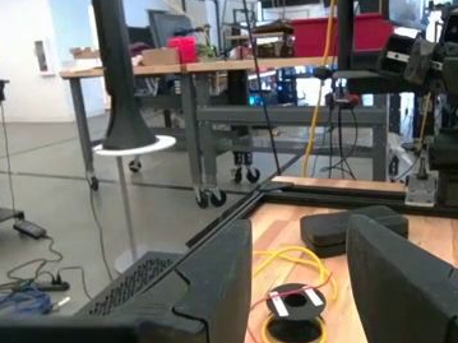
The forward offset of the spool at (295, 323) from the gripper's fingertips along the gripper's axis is twenty-six centimetres.
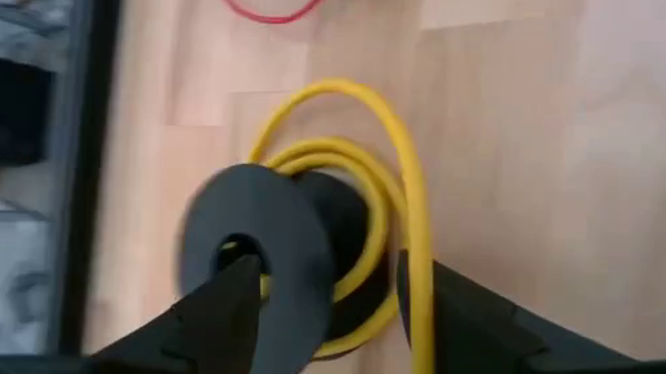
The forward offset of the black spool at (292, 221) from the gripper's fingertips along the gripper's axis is two centimetres.
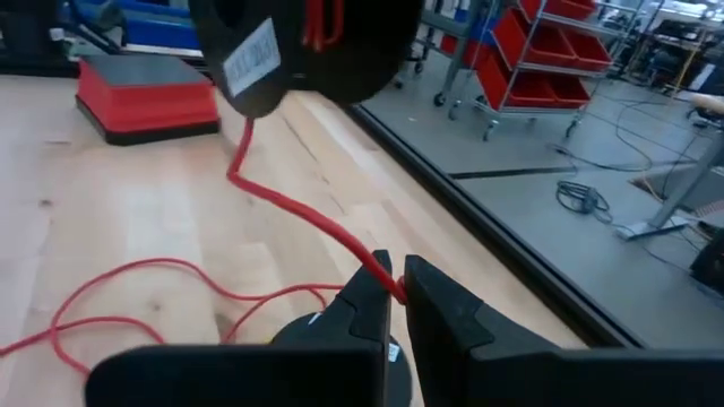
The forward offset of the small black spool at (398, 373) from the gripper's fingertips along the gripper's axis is three centimetres.
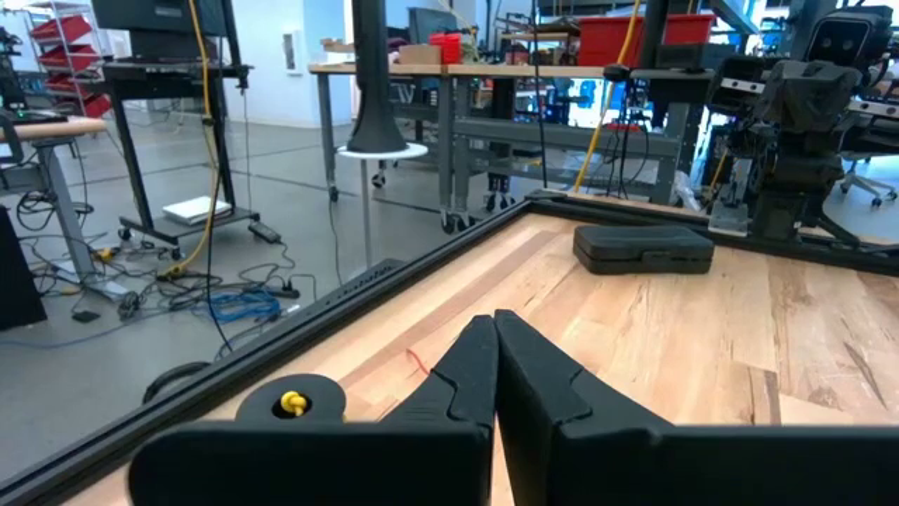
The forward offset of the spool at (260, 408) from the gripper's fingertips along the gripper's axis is fourteen centimetres.
